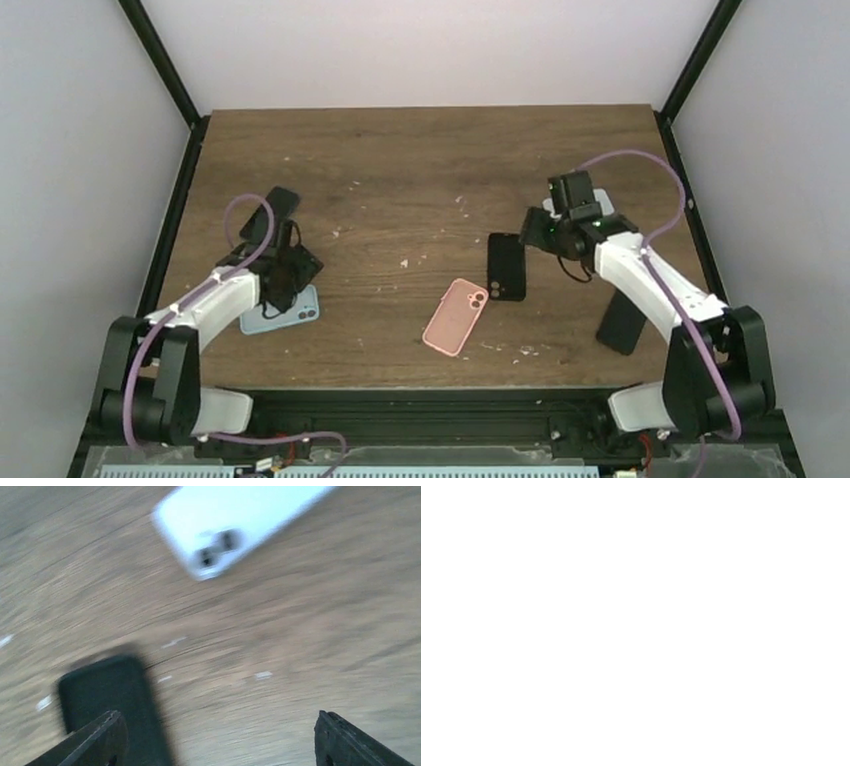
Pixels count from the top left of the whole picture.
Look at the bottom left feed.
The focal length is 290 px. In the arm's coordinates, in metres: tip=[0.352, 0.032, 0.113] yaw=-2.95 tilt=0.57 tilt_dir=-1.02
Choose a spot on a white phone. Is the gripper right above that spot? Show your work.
White phone: pixel (254, 502)
Where the gripper would land: (253, 691)
Gap right in the picture ≈ 0.003 m
Gap up in the picture ≈ 0.127 m
Picture right, in the arm's axes = (cos(yaw), sin(yaw)) = (cos(-2.95), sin(-2.95)) = (-0.982, -0.190)
Picture up, in the arm's axes = (-sin(yaw), cos(yaw)) = (0.190, -0.982)
Move = gap right × picture right + gap up × picture up = 0.003 × (-0.982, -0.190) + 0.127 × (0.190, -0.982) = (0.021, -0.125) m
New position = tip + move = (0.352, 0.032) + (0.021, -0.125) = (0.373, -0.093) m
Length of the move = √(0.021² + (-0.125)²) = 0.127 m
Lined up (within 0.02 m)? 0.127 ≥ 0.02, so no
